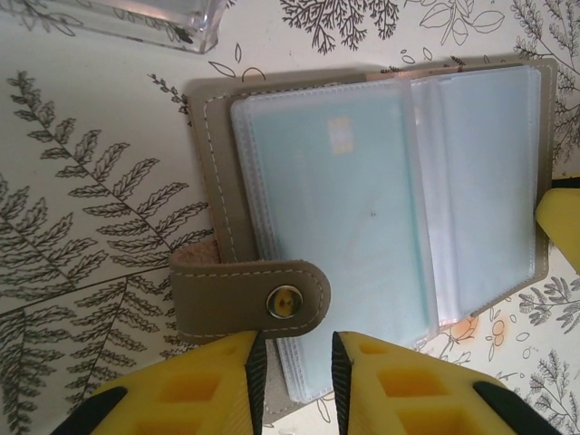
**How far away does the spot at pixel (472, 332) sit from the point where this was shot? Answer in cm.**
It's about 16.1 cm away.

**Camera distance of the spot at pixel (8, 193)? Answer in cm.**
The spot at pixel (8, 193) sits about 7.9 cm away.

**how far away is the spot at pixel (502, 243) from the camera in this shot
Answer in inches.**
5.9 in or so.

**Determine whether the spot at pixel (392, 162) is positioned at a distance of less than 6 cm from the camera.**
no

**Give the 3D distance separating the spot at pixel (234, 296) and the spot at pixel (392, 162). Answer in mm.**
About 68 mm apart.

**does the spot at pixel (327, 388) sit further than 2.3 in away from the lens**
yes

